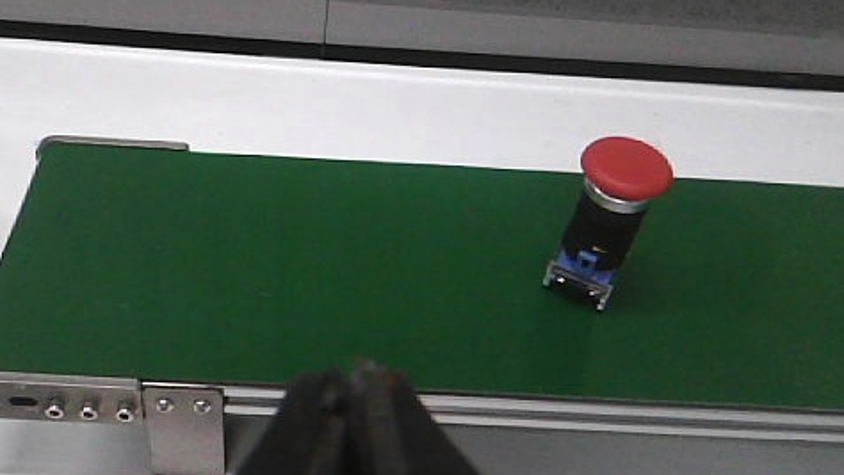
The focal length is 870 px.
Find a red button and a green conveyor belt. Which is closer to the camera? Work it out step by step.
Red button: at (627, 169), depth ≈ 36.3 cm
Green conveyor belt: at (155, 264), depth ≈ 40.9 cm
Comparison: 36.3 < 40.9
Closer to the camera: red button
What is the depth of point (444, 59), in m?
0.66
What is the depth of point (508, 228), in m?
0.44
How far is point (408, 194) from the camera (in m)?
0.46
